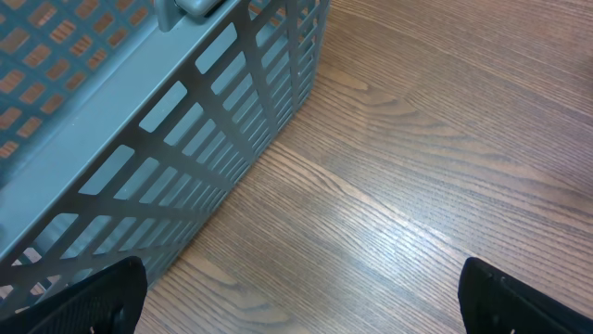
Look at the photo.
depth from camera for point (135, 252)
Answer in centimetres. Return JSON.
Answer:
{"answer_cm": 21.0}
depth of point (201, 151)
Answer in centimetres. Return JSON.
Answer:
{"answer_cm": 19.1}
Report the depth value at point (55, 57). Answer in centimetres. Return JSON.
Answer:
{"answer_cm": 32.4}
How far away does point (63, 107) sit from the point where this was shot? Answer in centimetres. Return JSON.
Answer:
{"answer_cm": 35.8}
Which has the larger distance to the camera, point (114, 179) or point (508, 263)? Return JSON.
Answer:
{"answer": "point (508, 263)"}
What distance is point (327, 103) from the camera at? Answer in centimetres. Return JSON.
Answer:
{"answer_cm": 38.1}
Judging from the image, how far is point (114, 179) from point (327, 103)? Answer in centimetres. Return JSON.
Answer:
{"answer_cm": 28.7}
